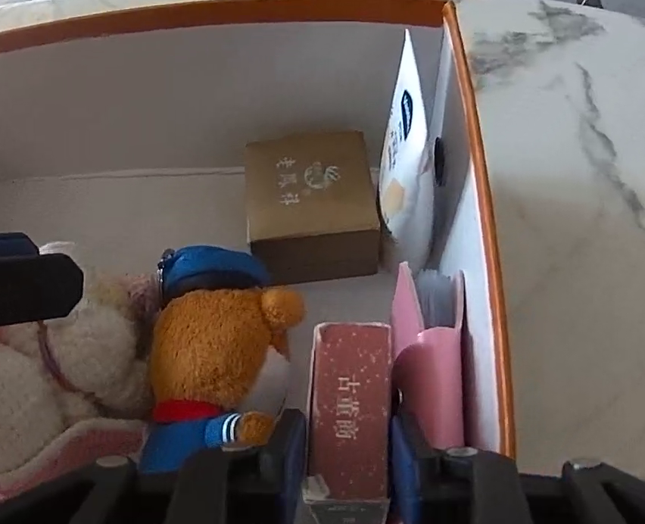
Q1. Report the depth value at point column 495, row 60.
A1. That's 14.0 inches.

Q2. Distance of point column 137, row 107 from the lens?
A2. The depth is 10.5 inches.

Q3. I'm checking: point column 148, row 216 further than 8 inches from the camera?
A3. yes

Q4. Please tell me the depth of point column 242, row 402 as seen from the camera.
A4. The camera is 7.7 inches from point column 242, row 402.

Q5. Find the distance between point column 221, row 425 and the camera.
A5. Looks like 7.3 inches.

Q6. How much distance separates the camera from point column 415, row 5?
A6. 8.3 inches.

